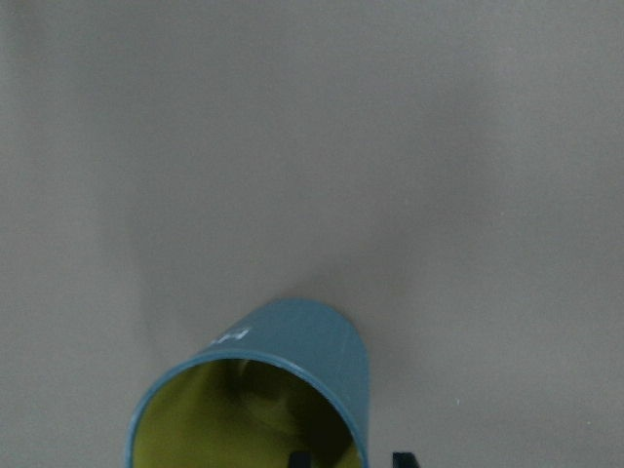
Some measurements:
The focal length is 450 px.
whether pixel (x=423, y=185) is farther from the viewer than pixel (x=91, y=373)
No
Depth of pixel (x=563, y=349) from the viewer?
224mm
From this vantage point, how far off is pixel (x=389, y=177)?
232mm
what is distance of pixel (x=524, y=114) to the camera
219mm
please estimate depth for pixel (x=13, y=98)
264mm
